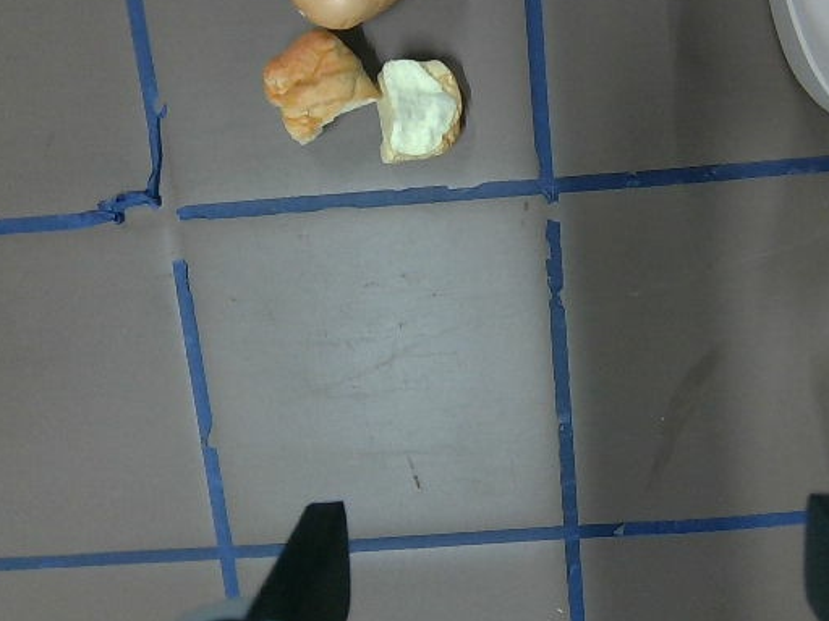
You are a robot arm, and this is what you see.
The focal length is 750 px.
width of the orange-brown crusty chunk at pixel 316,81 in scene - 5.2 centimetres
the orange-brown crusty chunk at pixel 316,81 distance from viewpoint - 41.7 centimetres
